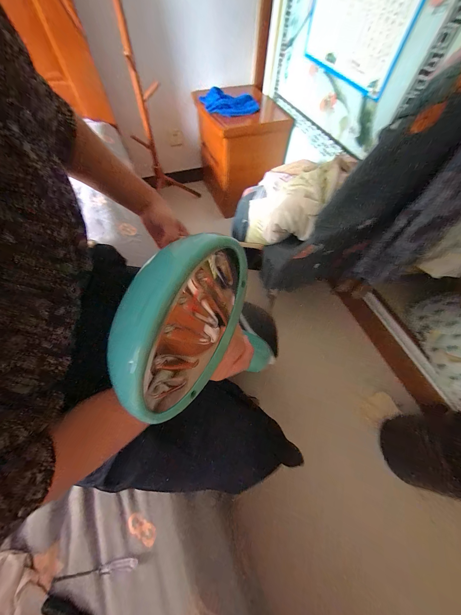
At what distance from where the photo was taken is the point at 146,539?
34.7 centimetres

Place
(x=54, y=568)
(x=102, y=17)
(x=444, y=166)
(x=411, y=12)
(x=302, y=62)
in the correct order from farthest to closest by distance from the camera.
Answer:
1. (x=302, y=62)
2. (x=102, y=17)
3. (x=411, y=12)
4. (x=444, y=166)
5. (x=54, y=568)

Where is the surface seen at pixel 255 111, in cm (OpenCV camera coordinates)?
(13.0, -101.5, 111.2)

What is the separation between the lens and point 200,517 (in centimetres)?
41.5

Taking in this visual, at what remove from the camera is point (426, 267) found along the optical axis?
2.508 feet

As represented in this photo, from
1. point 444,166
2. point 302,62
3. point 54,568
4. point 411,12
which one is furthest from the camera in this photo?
point 302,62

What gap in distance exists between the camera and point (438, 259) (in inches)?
28.13

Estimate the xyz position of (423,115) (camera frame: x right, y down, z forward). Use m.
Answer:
(0.309, -0.306, 0.342)

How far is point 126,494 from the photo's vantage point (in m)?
0.378

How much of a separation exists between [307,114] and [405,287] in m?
0.971

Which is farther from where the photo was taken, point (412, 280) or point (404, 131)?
point (412, 280)

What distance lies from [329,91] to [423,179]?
2.610ft

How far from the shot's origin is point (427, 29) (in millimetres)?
579

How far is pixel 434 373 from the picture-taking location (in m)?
0.853

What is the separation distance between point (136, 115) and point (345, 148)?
3.278ft

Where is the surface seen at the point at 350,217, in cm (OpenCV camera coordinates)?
(32.1, -24.2, 57.6)

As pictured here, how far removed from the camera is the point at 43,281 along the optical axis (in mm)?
267

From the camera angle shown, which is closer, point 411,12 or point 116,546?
point 116,546

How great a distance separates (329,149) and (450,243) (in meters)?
0.659

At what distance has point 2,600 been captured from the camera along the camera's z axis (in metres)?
0.299

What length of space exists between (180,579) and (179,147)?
1873 millimetres

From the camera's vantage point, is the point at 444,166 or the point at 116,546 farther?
the point at 444,166

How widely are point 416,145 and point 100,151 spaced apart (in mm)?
548
